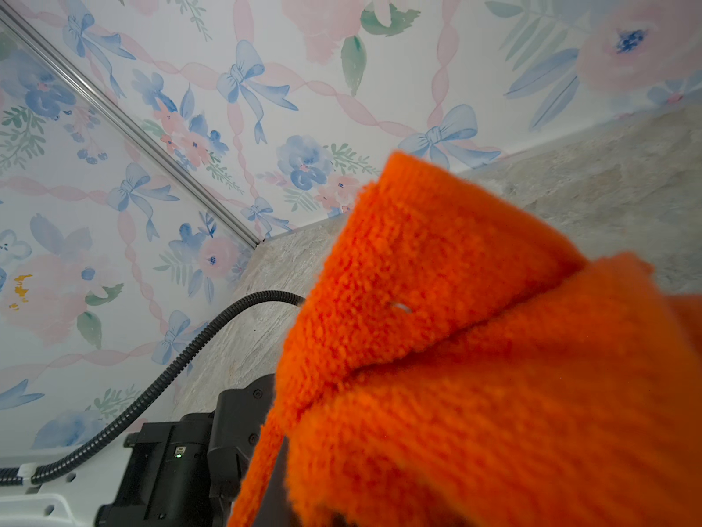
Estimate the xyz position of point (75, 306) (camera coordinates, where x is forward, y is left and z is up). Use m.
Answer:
(0.632, 0.656, -0.095)

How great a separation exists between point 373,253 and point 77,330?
87.7 cm

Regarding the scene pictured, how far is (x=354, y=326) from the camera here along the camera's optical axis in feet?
0.21

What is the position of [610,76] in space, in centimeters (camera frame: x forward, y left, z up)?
(44.7, -35.3, 23.9)

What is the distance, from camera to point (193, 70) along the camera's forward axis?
60.2 centimetres

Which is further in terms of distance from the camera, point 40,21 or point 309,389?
point 40,21

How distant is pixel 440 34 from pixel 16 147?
2.947 feet

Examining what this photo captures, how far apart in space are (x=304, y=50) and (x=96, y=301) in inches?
28.27

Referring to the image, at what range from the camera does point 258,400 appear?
0.636 ft

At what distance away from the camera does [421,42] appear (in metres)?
0.47

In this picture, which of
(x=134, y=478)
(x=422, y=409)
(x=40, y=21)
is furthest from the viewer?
(x=40, y=21)

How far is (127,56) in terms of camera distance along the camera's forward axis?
24.18 inches

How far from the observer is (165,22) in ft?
1.77

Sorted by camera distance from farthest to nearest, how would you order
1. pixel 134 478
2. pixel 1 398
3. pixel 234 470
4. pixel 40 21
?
pixel 40 21 → pixel 1 398 → pixel 134 478 → pixel 234 470

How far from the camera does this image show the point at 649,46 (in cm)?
41.6

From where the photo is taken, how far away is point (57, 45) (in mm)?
635

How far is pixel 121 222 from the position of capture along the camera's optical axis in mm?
731

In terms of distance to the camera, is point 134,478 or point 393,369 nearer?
point 393,369

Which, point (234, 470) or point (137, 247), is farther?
point (137, 247)

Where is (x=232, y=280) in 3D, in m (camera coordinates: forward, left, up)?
(0.965, 0.409, -0.054)

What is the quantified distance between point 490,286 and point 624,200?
44.9 centimetres

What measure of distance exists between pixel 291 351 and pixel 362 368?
1.8cm

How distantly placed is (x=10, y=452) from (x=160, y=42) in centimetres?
84.5
